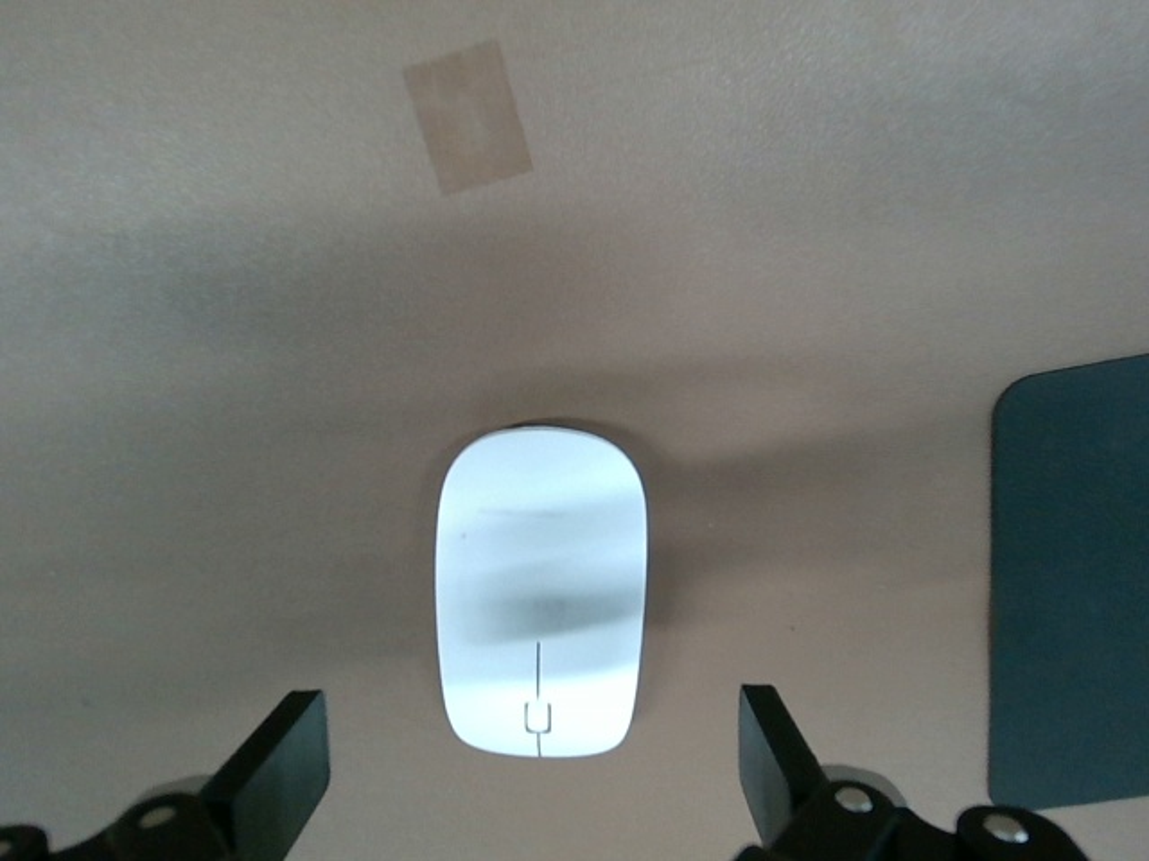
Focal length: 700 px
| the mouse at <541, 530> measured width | 6 cm |
